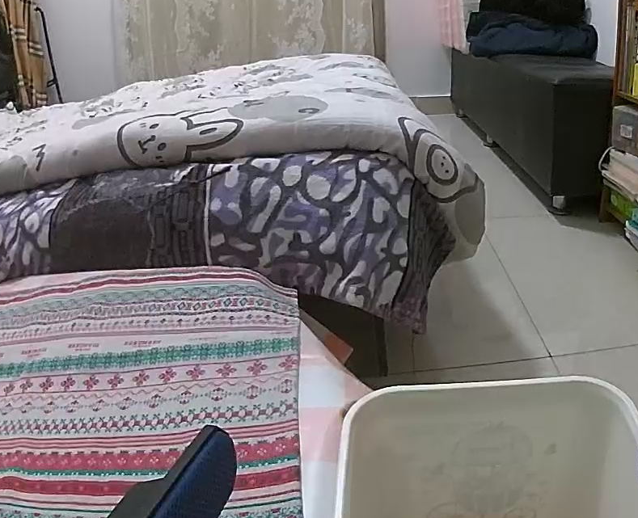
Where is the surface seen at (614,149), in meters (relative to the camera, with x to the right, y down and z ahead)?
(0.723, -0.291, 1.075)

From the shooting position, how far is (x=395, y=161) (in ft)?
2.215

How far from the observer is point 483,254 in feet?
3.653

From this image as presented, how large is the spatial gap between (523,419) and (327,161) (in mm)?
423

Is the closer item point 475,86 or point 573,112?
point 573,112

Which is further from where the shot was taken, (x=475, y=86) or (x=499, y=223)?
(x=475, y=86)

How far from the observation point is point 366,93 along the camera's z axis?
0.942 metres

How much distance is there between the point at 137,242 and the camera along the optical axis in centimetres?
67.4

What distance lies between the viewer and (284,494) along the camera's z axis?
0.308m

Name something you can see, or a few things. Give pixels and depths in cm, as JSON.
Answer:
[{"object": "white waste bin", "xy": [611, 412], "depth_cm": 33.3}]

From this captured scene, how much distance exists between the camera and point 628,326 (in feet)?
2.626

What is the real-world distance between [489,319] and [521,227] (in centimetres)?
44.1

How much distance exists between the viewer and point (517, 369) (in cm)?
75.9

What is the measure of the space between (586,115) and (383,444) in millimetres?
1071

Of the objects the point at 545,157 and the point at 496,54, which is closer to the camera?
the point at 545,157

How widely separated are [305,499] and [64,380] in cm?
29.4

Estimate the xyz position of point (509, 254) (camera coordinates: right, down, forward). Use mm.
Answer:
(441, -12, 1107)

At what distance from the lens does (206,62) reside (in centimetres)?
256.7
